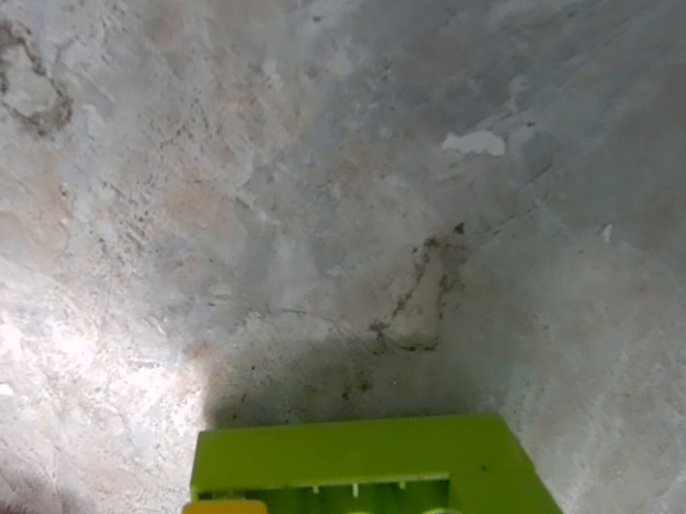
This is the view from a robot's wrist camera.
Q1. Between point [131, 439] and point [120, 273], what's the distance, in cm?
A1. It comes to 3.7 centimetres.

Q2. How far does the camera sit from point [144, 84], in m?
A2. 0.111 metres or so.

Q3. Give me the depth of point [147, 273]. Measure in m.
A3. Roughly 0.121 metres from the viewpoint.

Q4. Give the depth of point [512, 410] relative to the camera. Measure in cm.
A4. Roughly 14.5 centimetres from the viewpoint.

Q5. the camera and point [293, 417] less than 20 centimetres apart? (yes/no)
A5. Yes

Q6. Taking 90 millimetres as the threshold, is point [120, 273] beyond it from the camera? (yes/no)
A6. Yes

